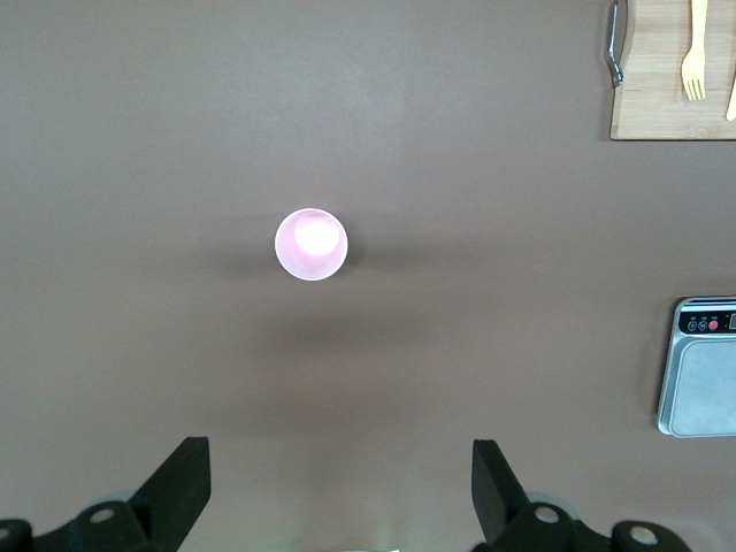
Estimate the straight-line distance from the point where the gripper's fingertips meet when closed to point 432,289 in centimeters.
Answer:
42.2

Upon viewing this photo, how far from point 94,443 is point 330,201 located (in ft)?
1.504

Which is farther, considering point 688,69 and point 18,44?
point 688,69

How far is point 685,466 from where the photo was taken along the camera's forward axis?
66.4 centimetres

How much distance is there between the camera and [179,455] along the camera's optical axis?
0.450 feet

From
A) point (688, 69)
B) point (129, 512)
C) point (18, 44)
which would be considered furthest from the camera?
point (688, 69)

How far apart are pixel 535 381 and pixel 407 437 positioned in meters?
0.194

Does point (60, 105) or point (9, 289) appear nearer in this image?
point (60, 105)

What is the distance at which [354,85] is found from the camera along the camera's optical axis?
0.508 m

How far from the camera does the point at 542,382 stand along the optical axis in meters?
0.616

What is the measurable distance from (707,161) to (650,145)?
0.080 m

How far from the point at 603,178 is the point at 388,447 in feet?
1.494

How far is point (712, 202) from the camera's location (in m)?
0.567

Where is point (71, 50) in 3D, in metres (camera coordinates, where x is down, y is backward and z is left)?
(-0.252, -0.482, 0.327)

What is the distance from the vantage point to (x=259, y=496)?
635 millimetres

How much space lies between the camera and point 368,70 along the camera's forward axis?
0.505m

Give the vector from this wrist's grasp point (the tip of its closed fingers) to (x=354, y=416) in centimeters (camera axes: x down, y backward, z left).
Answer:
(12.4, -44.7, 1.3)

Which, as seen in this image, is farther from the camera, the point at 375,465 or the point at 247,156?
the point at 375,465

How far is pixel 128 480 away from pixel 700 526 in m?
0.865

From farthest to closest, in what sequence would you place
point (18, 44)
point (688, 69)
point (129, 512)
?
point (688, 69)
point (18, 44)
point (129, 512)

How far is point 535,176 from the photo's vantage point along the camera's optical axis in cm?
54.5

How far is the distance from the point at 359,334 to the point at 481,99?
1.059 feet

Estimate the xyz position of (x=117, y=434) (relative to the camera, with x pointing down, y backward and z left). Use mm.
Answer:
(207, -598, 344)

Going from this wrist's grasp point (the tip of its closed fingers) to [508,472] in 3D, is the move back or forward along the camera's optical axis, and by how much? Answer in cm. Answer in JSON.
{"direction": "back", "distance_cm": 3.9}

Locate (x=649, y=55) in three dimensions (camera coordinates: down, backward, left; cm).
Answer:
(-26.3, -51.6, -32.4)

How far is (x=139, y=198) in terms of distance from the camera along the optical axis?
1.721 ft

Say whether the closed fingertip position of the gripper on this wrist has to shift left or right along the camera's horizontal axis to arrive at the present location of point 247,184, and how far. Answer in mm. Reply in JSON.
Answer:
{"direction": "left", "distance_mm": 137}
